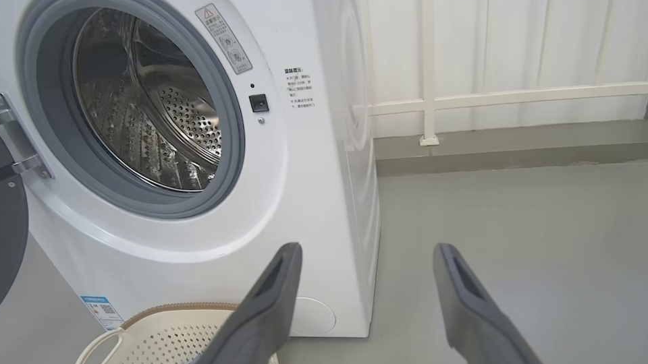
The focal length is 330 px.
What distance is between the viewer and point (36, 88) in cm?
48.6

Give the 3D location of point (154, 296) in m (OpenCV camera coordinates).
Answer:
(-0.309, 0.209, 0.628)

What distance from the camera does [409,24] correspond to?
1.081m

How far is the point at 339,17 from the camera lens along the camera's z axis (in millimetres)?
472

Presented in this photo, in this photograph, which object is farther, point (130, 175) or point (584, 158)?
point (584, 158)

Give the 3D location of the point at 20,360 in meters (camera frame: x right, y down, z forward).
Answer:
(-0.651, 0.382, 0.726)

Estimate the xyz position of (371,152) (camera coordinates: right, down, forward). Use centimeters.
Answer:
(10.7, -6.5, 75.3)

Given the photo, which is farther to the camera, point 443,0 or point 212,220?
point 443,0

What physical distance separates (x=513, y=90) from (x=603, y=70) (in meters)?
0.279

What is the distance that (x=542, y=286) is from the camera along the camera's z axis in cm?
62.4

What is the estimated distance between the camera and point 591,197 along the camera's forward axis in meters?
0.855

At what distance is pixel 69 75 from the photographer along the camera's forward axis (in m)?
0.529

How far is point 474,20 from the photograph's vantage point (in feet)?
3.433

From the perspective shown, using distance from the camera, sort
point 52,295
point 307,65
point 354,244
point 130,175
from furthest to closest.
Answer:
point 52,295
point 130,175
point 354,244
point 307,65

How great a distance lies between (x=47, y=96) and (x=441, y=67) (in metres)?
1.046

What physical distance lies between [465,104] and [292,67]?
0.922 m

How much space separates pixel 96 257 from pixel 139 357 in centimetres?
18.9

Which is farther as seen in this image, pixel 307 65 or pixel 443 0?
pixel 443 0

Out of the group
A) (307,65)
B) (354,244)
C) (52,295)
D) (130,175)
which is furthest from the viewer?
(52,295)

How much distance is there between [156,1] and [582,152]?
1.196 metres

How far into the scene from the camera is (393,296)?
681mm

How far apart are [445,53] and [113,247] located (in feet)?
3.513

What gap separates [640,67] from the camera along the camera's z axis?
99.1 centimetres
